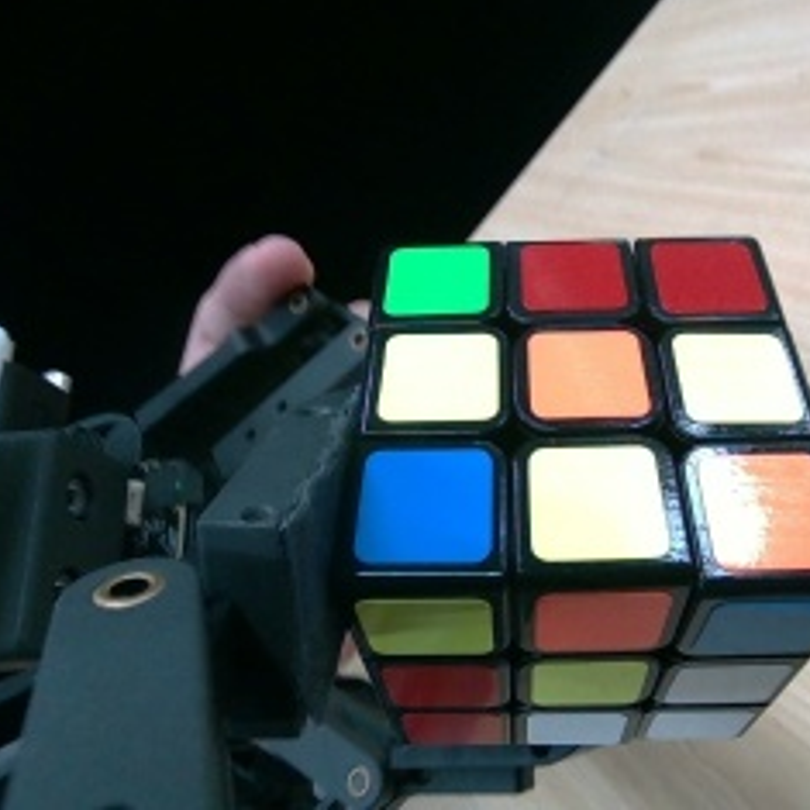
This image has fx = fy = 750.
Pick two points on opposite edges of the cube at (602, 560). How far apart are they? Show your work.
Real size ~ 7.0 cm
Edges: (592, 241), (608, 744)
Size in the image = sqrt((608 - 592)**2 + (744 - 241)**2) = 503 px
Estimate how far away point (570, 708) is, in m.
0.097
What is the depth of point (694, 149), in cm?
40.8
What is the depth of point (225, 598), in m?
0.067
